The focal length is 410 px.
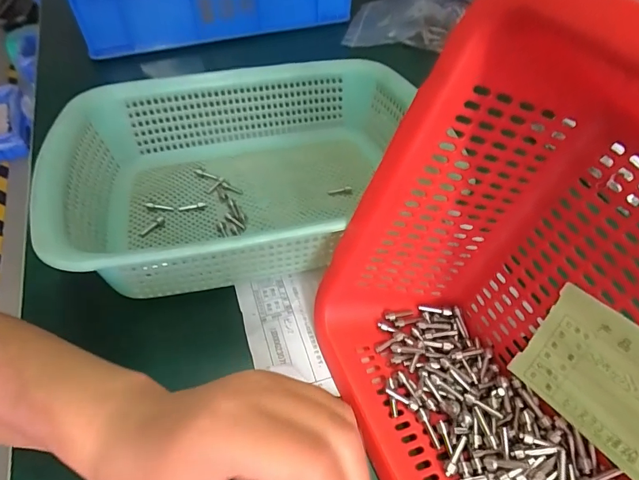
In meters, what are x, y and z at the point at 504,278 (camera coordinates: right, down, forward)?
(0.120, 0.025, 0.269)

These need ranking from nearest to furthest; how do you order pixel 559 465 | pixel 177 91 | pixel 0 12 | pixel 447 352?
pixel 559 465 → pixel 447 352 → pixel 177 91 → pixel 0 12

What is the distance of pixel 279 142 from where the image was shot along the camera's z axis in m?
0.430

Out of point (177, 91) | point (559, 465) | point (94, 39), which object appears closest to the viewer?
point (559, 465)

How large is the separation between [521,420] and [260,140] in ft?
1.084

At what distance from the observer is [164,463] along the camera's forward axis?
0.506 ft

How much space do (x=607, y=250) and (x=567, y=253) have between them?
0.019 meters

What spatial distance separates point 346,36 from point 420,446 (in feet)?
1.842

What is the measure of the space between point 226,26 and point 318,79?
0.797 ft

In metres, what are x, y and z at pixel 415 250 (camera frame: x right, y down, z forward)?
(0.060, 0.006, 0.260)

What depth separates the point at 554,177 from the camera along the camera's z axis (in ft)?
0.772

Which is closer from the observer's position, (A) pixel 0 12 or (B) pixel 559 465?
(B) pixel 559 465

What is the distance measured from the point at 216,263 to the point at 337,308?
0.085 metres

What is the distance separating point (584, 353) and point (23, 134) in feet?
5.272

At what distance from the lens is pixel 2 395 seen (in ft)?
0.675

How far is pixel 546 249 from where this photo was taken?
0.245 meters

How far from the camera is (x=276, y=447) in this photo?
0.143 metres

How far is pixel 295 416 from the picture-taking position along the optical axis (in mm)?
156

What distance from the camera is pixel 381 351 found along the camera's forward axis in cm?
27.5

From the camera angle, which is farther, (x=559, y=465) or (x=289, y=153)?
(x=289, y=153)

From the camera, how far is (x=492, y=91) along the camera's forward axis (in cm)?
19.5

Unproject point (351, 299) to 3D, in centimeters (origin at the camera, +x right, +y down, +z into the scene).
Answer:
(2.1, 4.0, 27.7)

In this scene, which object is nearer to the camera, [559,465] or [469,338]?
[559,465]
